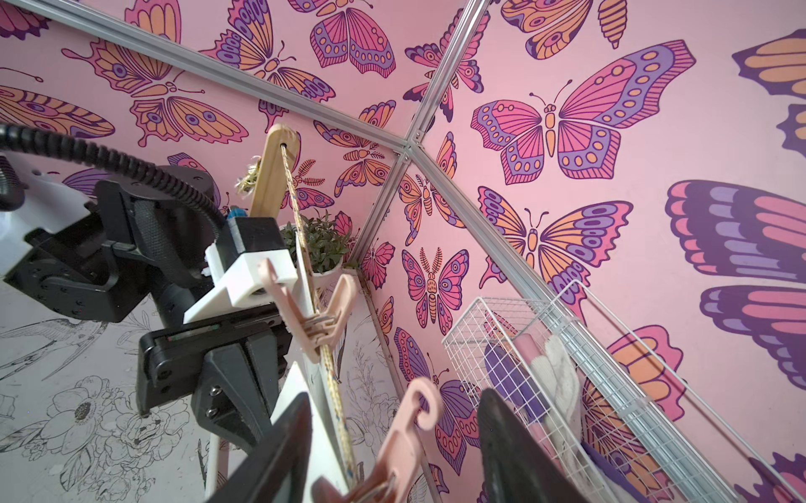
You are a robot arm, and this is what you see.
Going 2 cm along the direction the fingers point: short of the pink clothespin at pixel (x=317, y=330) still? (yes/no) yes
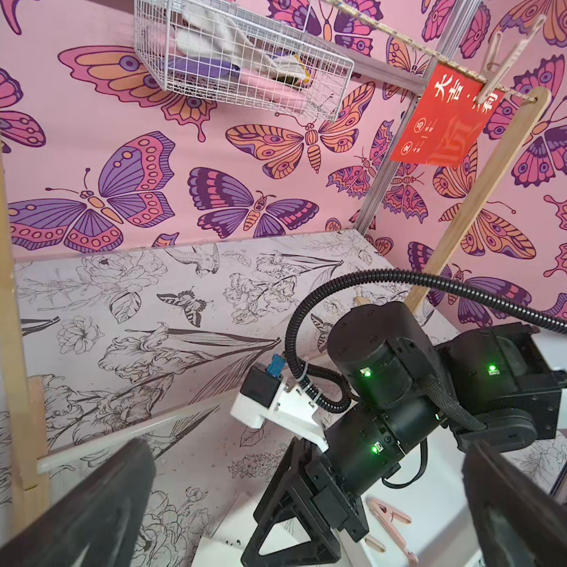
Going 24 cm along the direction the fingers point: short of the thin white dowel at pixel (x=64, y=455) still? (yes/no) no
